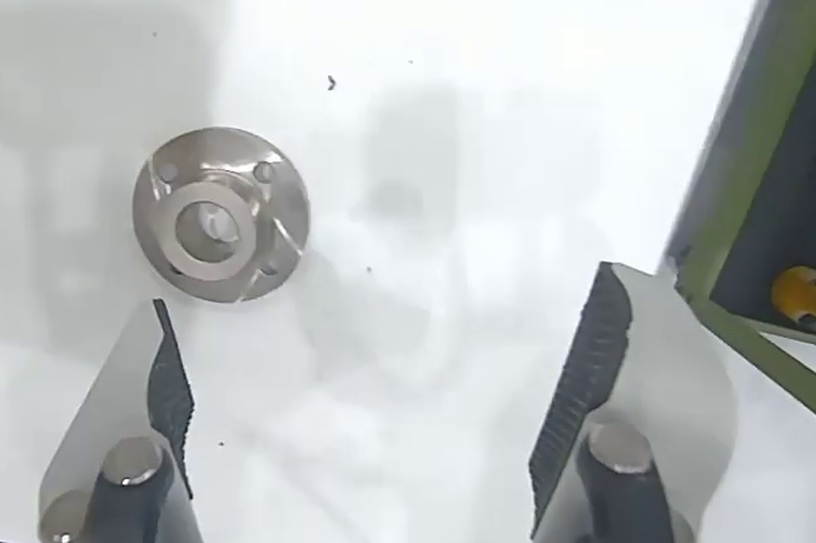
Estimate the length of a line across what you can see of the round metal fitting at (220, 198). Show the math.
Actual size ≈ 5.4 cm
Opposite edges: (220, 128), (220, 302)
Size in pixels = 302 - 128 = 174 px
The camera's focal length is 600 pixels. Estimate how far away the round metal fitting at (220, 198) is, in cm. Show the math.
Distance = focal length × actual size / size in pixels = 600 × 5.4 / 174 = 18.6 cm
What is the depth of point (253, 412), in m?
0.22
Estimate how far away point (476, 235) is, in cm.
19.7
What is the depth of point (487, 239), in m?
0.20
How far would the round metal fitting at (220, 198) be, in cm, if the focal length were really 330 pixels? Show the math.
Distance = focal length × actual size / size in pixels = 330 × 5.4 / 174 = 10.2 cm
